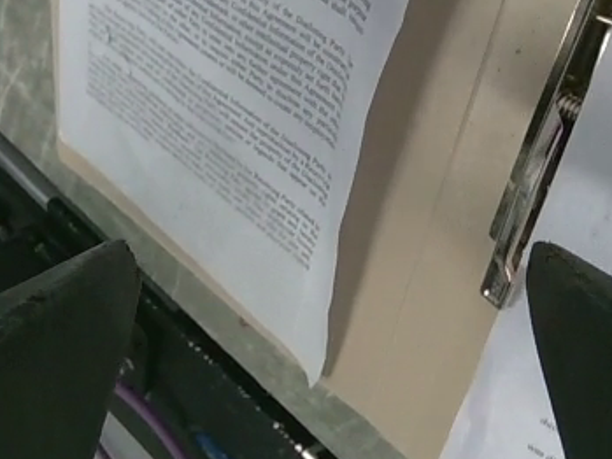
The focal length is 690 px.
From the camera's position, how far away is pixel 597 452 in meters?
0.108

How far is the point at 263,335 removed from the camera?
1.077 feet

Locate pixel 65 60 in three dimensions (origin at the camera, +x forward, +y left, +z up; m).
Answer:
(0.363, 0.125, 0.089)

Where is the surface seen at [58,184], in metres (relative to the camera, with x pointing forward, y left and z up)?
(0.426, 0.149, 0.028)

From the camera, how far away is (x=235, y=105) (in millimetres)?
279

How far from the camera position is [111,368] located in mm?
140

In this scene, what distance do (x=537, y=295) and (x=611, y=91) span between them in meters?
0.065

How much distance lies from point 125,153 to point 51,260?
0.108 m

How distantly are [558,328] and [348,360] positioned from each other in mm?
170

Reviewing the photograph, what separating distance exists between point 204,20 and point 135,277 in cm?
15.1

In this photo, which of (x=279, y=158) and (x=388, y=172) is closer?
(x=388, y=172)

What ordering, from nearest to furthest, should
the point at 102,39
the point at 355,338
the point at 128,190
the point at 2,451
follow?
the point at 2,451
the point at 355,338
the point at 102,39
the point at 128,190

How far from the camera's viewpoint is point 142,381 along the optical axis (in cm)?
41.6

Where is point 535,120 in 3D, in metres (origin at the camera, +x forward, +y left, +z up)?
(0.186, -0.064, 0.030)

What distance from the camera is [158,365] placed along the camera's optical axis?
41.1 centimetres

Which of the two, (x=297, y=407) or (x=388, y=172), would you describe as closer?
(x=388, y=172)

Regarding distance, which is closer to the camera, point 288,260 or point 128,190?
point 288,260

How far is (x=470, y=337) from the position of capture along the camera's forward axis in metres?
0.238

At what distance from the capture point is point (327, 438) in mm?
326

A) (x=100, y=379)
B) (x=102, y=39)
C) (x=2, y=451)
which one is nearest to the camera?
(x=2, y=451)

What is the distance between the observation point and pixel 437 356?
0.831 ft

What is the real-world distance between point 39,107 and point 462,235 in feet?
0.933

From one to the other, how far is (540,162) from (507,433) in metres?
0.102
